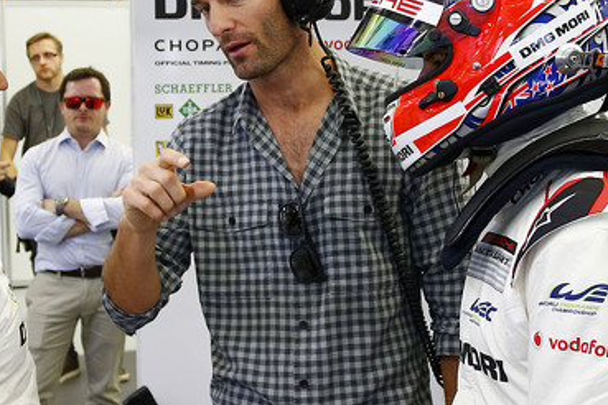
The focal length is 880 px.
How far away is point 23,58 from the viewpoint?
23.2 ft

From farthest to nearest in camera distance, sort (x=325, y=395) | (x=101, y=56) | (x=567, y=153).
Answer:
1. (x=101, y=56)
2. (x=325, y=395)
3. (x=567, y=153)

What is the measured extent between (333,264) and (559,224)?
2.12ft

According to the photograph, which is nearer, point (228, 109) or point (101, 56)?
point (228, 109)

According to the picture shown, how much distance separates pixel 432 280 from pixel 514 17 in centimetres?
64

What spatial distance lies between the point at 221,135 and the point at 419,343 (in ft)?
1.86

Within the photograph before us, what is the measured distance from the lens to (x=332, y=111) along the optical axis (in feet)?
5.76

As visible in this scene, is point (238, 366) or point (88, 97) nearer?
point (238, 366)

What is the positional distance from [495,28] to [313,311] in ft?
2.16

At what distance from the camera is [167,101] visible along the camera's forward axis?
3533mm

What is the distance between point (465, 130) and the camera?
4.19ft

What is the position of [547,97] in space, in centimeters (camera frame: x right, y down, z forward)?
(33, -14, 123)

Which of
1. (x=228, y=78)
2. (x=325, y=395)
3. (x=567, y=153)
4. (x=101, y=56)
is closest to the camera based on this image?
(x=567, y=153)

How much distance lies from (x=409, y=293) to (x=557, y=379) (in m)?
0.68

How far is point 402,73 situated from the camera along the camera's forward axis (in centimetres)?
367

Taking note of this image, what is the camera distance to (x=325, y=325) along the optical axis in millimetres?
1649

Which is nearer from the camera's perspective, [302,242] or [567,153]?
[567,153]

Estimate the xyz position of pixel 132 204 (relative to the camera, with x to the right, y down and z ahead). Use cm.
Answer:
(-28, 0, 144)

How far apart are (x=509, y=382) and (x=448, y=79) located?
0.43m

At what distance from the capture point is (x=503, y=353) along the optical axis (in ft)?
3.86

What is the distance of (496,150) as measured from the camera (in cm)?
135

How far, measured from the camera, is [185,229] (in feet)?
5.73

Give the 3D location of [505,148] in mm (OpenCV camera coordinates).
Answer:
(292, -78, 1322)
